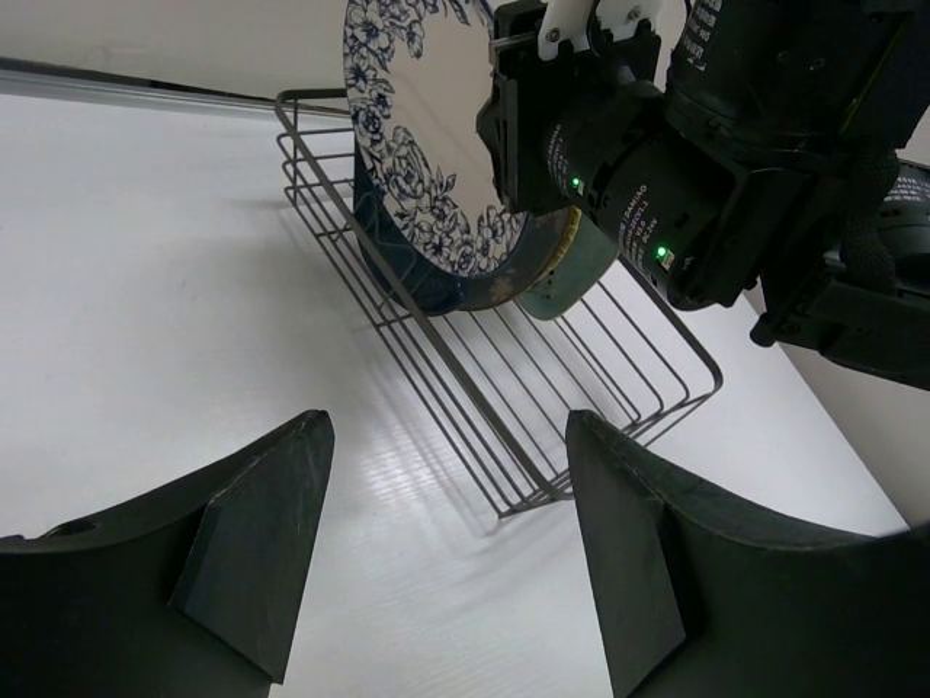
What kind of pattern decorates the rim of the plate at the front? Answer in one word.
Floral
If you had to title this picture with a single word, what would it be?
Dishrack
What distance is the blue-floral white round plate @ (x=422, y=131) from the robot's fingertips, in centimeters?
Close to 31.0 cm.
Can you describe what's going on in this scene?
A black robot arm reaches in from the upper right toward a patterned plate standing in a metal wire rack, with other dishes behind it. The rack sits on a white surface. Two dark gripper fingers frame the bottom of the view.
